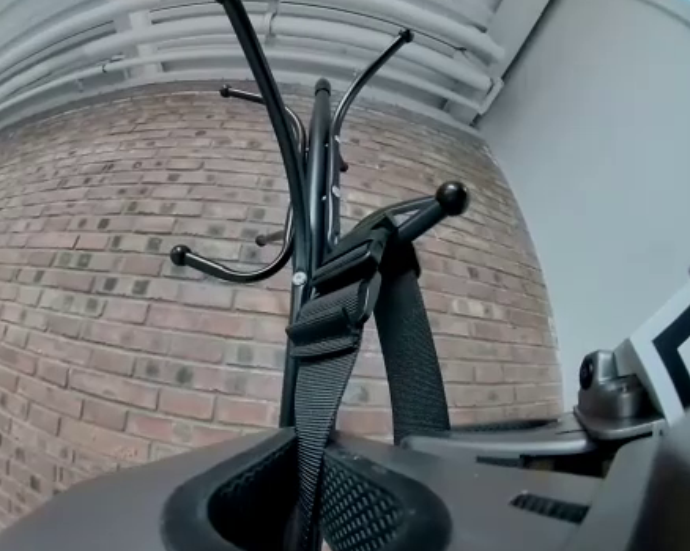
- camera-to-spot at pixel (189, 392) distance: 358mm
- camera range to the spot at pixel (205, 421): 345mm
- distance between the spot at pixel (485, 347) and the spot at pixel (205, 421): 715mm
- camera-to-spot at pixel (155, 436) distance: 296mm
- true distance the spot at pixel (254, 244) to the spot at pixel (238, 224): 76mm
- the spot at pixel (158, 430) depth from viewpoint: 304mm
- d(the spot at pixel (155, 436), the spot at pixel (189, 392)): 119mm
